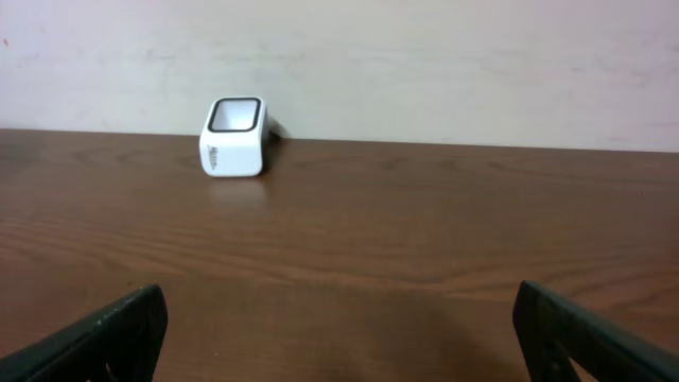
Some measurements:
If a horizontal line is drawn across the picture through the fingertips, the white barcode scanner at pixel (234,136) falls above it.
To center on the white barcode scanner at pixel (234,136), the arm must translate left.
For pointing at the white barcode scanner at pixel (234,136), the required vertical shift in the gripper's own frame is down.
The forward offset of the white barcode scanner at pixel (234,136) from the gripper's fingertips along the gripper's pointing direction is 0.392 m.
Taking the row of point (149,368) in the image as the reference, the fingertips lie above it.
